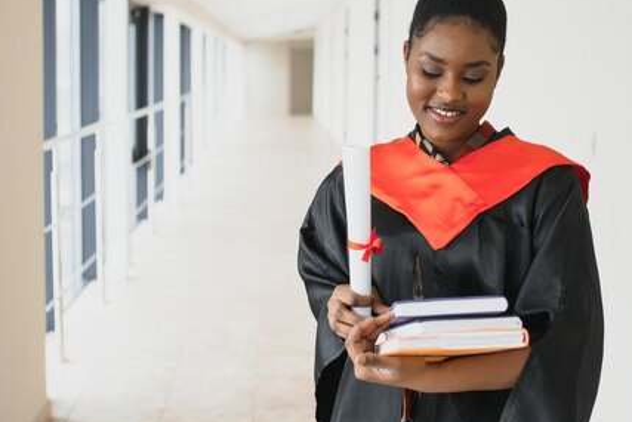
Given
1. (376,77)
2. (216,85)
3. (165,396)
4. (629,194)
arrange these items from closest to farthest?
(629,194) → (165,396) → (376,77) → (216,85)

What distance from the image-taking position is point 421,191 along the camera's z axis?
1166mm

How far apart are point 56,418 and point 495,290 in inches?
75.4

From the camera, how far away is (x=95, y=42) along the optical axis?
4471 millimetres

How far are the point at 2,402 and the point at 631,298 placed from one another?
1.47 meters

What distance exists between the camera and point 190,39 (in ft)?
31.6

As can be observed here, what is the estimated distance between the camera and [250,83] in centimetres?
1892

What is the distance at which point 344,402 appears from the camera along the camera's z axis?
1241 mm

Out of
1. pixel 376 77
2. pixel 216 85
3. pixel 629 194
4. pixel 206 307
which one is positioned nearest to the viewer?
pixel 629 194

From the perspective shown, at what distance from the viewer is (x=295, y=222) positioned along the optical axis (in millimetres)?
5861

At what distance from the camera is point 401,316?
1.02m

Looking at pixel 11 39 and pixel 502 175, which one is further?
pixel 11 39

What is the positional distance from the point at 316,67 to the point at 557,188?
1634 cm

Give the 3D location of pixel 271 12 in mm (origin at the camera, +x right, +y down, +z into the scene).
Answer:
(-497, -2220, 10166)

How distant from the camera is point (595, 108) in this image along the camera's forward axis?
2152mm

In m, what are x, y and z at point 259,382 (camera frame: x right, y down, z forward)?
(-0.18, 0.56, 3.00)

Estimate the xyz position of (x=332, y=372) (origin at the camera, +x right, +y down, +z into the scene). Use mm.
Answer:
(23, 226, 1285)

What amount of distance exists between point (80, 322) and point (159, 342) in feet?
1.54

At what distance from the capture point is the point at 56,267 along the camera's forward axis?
303cm

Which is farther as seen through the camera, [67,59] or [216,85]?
[216,85]

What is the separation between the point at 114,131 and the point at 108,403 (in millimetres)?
2174

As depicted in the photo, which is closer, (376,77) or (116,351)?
(116,351)

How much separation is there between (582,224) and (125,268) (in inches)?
143
